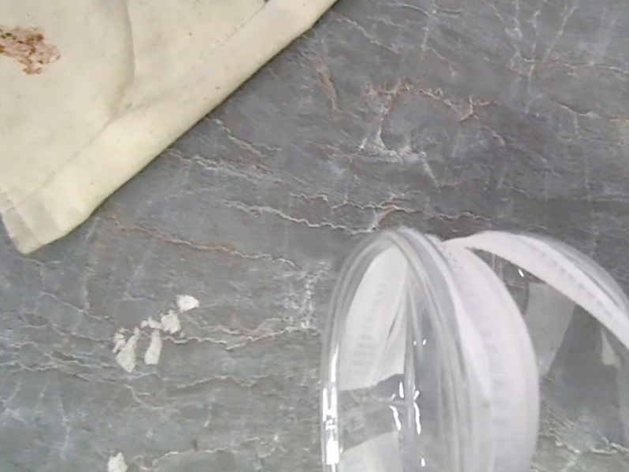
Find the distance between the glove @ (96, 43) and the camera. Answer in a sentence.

Relative to the camera, the glove @ (96, 43) sits at a depth of 24.9 cm.

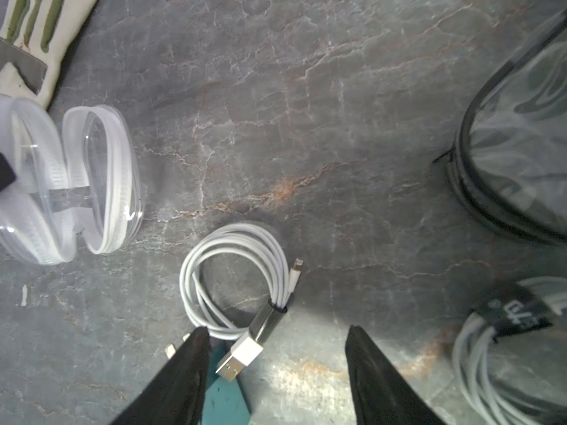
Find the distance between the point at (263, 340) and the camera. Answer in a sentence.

Relative to the camera, the point at (263, 340) sits at a depth of 14.0 cm.

